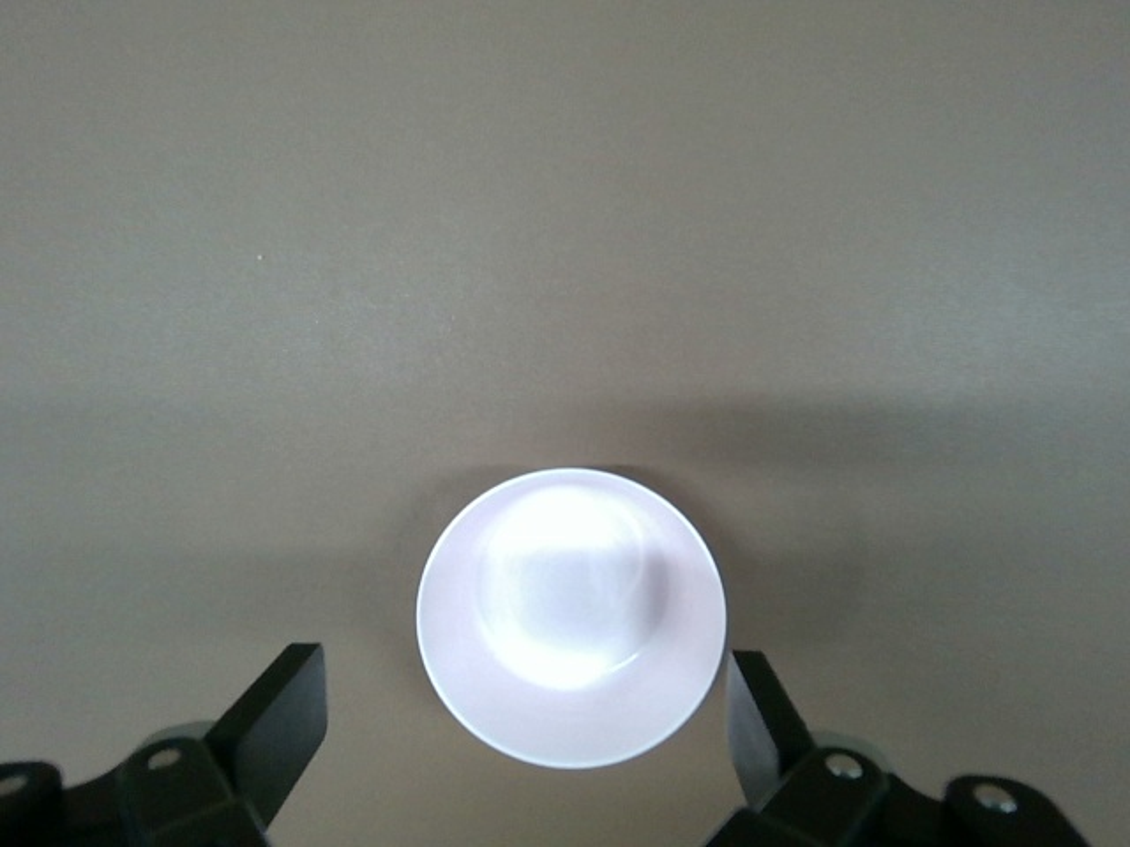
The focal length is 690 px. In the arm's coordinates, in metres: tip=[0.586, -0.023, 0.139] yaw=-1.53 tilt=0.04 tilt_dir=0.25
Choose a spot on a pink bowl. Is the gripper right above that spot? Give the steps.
Pink bowl: at (569, 618)
Where the gripper would land: (550, 557)
Gap right in the image: about 0.008 m
Gap up in the image: about -0.028 m
Image right, in the arm's axes = (cos(yaw), sin(yaw)) = (cos(-1.53), sin(-1.53)) = (0.041, -0.999)
Image up, in the arm's axes = (-sin(yaw), cos(yaw)) = (0.999, 0.041)
Move = gap right * image right + gap up * image up = 0.008 * (0.041, -0.999) + (-0.028) * (0.999, 0.041) = (-0.028, -0.009) m
New position = tip + move = (0.586, -0.023) + (-0.028, -0.009) = (0.558, -0.032) m
Distance to move = sqrt((-0.028)^2 + (-0.009)^2) = 0.029 m
Lined up (within 0.02 m)? 0.029 >= 0.02, so no
